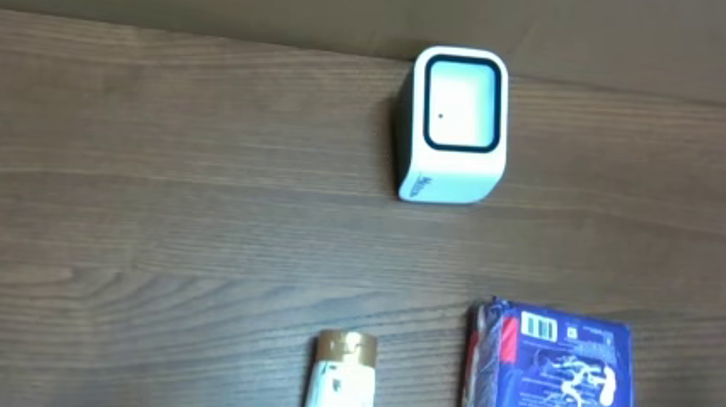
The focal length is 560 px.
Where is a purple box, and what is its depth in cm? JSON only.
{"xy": [549, 373], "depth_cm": 43.8}
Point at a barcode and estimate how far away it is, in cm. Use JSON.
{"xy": [537, 327], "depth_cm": 45.2}
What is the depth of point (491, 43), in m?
0.571
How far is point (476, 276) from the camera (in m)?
0.526
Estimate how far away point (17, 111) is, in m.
0.502
